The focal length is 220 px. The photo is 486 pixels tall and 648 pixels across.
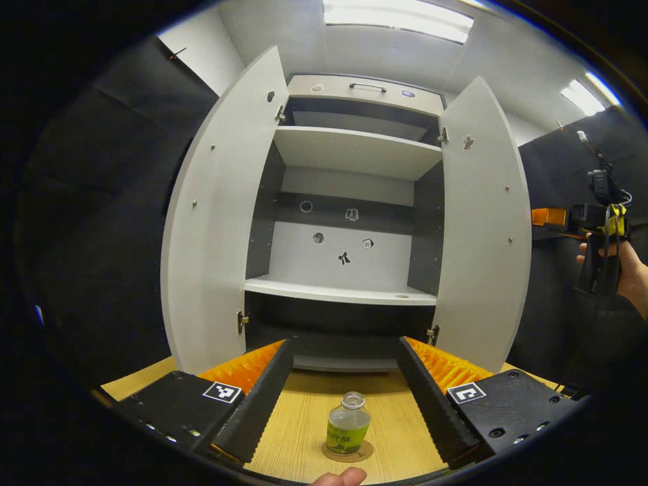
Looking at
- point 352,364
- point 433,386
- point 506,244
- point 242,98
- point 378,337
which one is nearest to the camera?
point 433,386

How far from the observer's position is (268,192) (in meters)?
0.598

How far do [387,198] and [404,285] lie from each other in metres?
0.351

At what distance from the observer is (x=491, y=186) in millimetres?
285

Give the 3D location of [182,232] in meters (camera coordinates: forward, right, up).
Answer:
(0.225, -0.174, 0.015)

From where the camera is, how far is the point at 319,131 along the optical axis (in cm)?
49.1

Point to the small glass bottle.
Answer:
(348, 429)

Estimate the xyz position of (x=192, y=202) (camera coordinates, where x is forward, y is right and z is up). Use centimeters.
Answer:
(23.8, -16.9, 5.9)

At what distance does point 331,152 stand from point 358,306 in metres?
0.563

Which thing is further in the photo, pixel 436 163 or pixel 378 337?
pixel 378 337

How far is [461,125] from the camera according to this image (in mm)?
366

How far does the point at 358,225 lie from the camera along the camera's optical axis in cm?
72.0

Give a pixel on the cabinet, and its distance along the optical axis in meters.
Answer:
[348,223], 0.721 meters

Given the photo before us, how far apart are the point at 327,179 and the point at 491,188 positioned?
1.764 ft

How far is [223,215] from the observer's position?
0.330m

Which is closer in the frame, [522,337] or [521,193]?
[521,193]

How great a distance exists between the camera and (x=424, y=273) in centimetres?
57.4

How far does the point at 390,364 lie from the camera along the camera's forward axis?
1.504 feet

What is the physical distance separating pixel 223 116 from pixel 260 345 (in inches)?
22.44
